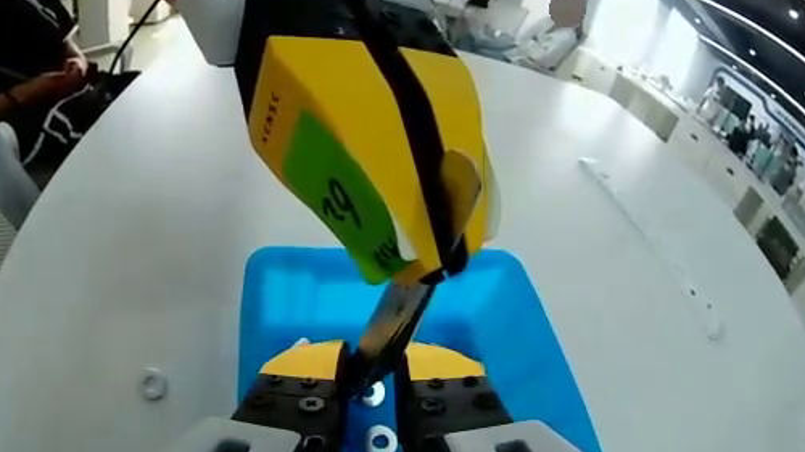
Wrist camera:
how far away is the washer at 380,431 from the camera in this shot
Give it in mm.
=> 114 millimeters.
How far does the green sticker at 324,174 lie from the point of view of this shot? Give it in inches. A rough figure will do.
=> 2 inches.
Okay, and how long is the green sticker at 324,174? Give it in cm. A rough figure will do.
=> 3 centimeters.
